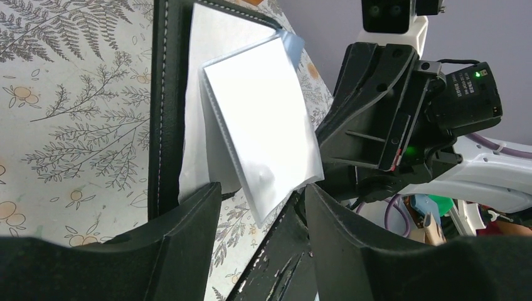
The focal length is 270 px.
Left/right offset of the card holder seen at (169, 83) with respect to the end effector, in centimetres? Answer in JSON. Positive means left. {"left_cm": 3.5}
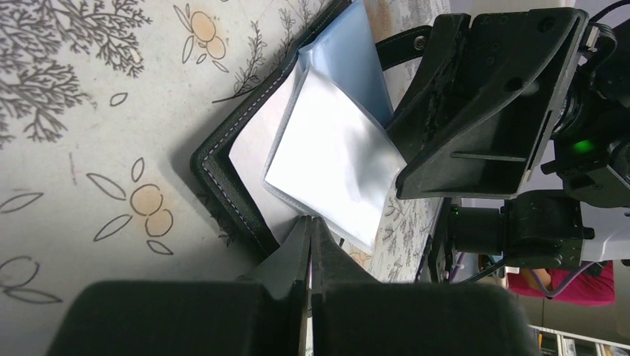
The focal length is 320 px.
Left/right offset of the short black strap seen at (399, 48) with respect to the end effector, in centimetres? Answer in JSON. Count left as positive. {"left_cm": -5.9}
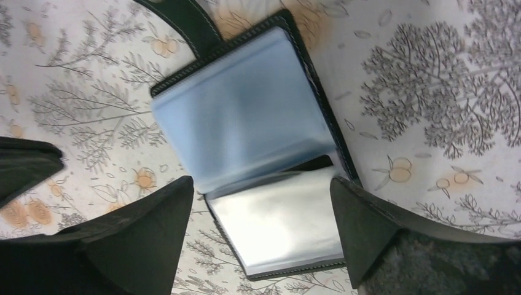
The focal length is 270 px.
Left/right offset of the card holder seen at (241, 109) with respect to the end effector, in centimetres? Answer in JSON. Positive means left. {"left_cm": 1.2}
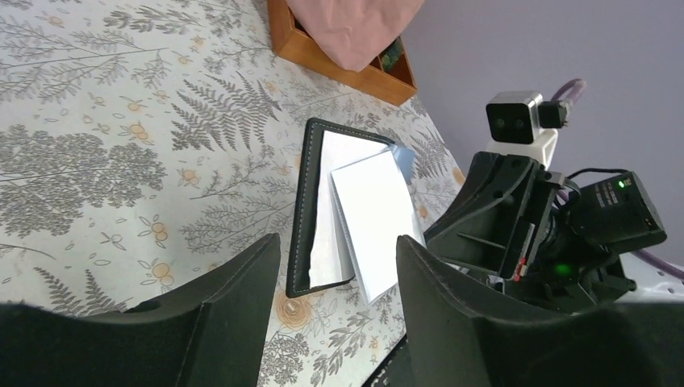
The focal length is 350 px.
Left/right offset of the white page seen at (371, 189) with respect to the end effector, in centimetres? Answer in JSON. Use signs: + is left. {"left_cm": -1.9}
